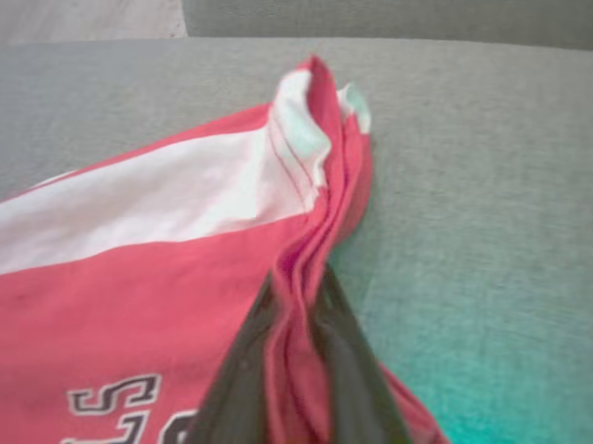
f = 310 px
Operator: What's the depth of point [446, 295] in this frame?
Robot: 3.4 inches
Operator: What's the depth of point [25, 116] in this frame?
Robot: 6.8 inches
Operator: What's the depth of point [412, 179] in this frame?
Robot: 4.2 inches
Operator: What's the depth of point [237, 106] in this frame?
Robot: 5.7 inches
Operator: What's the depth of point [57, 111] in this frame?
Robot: 6.6 inches
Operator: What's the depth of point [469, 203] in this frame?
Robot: 3.8 inches
